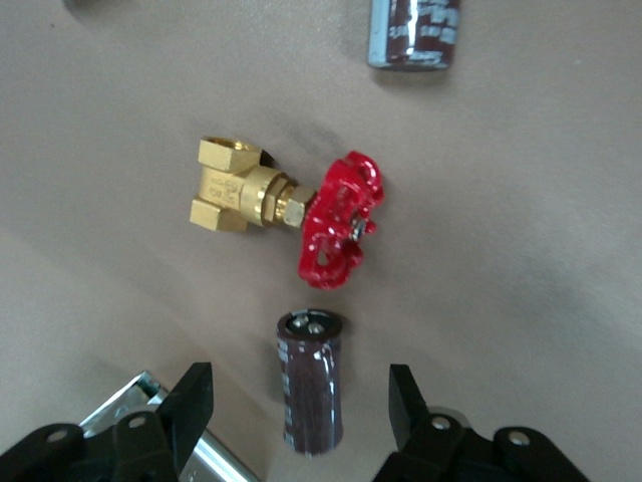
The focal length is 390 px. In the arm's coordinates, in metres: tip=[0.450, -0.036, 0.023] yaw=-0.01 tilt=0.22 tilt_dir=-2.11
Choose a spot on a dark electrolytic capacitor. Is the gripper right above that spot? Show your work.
Dark electrolytic capacitor: pixel (312, 382)
Spot straight below the gripper: (300, 388)
Offset right in the picture ~ 0.005 m
Offset up in the picture ~ 0.004 m
Picture right, in the arm's axes = (cos(yaw), sin(yaw)) = (cos(-0.01), sin(-0.01)) = (1.000, -0.010)
Picture up, in the arm's axes = (-sin(yaw), cos(yaw)) = (0.010, 1.000)
Move = offset right * picture right + offset up * picture up = 0.005 * (1.000, -0.010) + 0.004 * (0.010, 1.000) = (0.005, 0.004) m
Target = tip + move = (0.450, -0.036) + (0.005, 0.004) = (0.455, -0.032) m
Length of the move = sqrt(0.005**2 + 0.004**2) = 0.006 m
Lined up (within 0.02 m)? 0.006 < 0.02, so yes
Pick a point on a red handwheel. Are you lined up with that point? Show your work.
Red handwheel: pixel (335, 222)
Spot straight below the gripper: (300, 388)
Offset right in the picture ~ 0.017 m
Offset up in the picture ~ 0.077 m
Picture right, in the arm's axes = (cos(yaw), sin(yaw)) = (cos(-0.01), sin(-0.01)) = (1.000, -0.010)
Picture up, in the arm's axes = (-sin(yaw), cos(yaw)) = (0.010, 1.000)
Move = offset right * picture right + offset up * picture up = 0.017 * (1.000, -0.010) + 0.077 * (0.010, 1.000) = (0.018, 0.077) m
Target = tip + move = (0.450, -0.036) + (0.018, 0.077) = (0.468, 0.041) m
Length of the move = sqrt(0.018**2 + 0.077**2) = 0.079 m
Lined up (within 0.02 m)? 0.079 >= 0.02, so no
